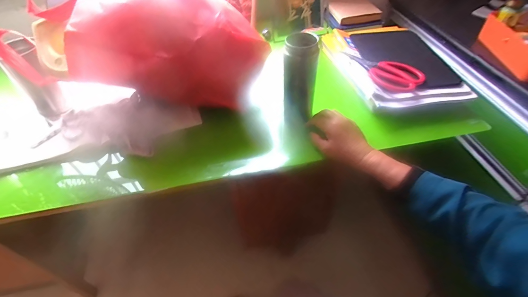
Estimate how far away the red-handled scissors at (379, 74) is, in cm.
61.3
